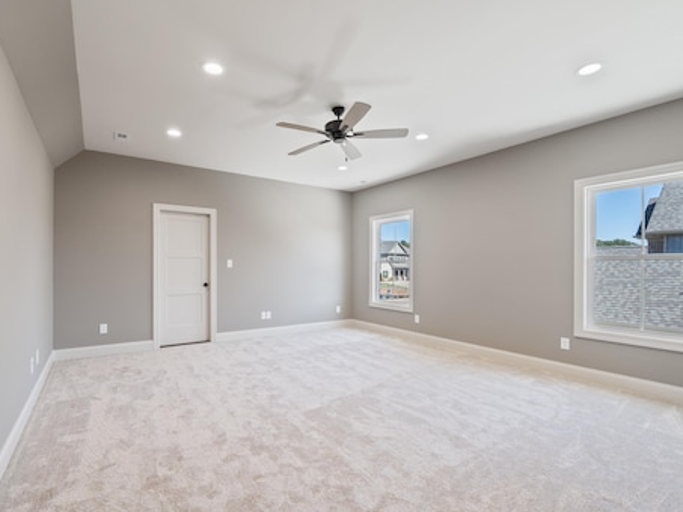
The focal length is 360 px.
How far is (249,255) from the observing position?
574cm

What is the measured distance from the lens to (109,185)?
4.49 meters

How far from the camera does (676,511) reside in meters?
1.97

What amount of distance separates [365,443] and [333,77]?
2.71 meters

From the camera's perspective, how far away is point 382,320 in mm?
6499

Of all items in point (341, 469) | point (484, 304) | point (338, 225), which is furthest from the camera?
point (338, 225)

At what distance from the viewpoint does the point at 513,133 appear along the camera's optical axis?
4248 millimetres

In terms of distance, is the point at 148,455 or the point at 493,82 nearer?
the point at 148,455

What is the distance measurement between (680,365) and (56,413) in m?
5.32

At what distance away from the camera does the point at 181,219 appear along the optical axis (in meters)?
5.18

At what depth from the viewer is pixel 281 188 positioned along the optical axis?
6.14 metres

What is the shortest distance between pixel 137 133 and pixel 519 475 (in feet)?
14.9

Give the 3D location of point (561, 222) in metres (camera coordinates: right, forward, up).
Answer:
(2.41, 4.27, 0.37)

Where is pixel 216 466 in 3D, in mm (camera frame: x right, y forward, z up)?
(-762, 2116, -1260)

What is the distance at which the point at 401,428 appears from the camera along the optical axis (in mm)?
2726

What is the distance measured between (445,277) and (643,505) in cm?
359

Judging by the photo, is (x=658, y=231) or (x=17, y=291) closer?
(x=17, y=291)

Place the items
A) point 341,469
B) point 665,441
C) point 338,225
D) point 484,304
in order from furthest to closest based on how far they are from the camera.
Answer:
point 338,225 → point 484,304 → point 665,441 → point 341,469

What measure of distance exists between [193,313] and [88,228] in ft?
5.96

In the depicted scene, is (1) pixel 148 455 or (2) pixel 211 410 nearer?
(1) pixel 148 455

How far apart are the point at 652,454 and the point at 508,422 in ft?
2.68

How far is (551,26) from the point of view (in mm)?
2426

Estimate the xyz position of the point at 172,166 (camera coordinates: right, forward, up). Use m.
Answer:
(-2.45, 5.02, 1.28)
